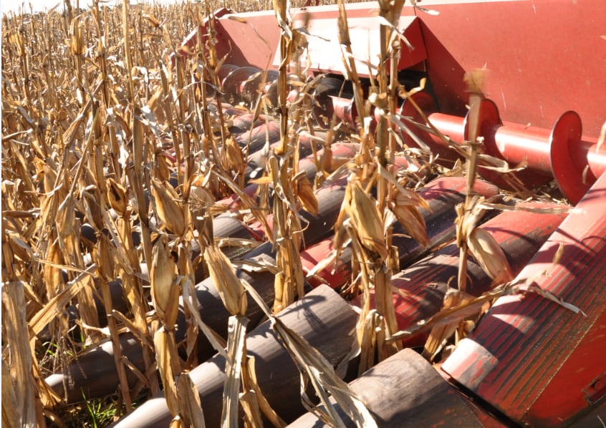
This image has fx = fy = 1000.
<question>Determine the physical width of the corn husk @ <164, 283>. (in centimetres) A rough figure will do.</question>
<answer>7 cm</answer>
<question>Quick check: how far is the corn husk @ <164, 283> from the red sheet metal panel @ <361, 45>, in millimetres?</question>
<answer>2190 mm</answer>
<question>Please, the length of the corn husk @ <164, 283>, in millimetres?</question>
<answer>250 mm</answer>
